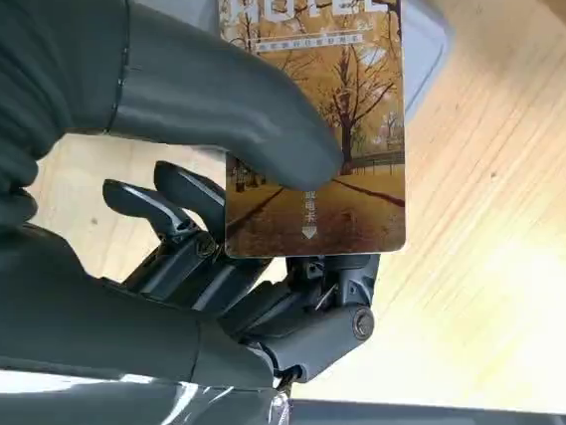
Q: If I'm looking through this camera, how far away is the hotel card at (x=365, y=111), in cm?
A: The depth is 11.9 cm.
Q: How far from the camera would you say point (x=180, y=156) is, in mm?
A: I'd estimate 236 mm.
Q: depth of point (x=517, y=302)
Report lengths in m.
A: It's about 0.333 m away.
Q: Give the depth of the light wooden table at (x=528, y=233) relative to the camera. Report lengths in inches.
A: Around 11.5 in.
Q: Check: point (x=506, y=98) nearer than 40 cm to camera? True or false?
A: True
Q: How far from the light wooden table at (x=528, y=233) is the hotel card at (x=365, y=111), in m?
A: Approximately 0.235 m.
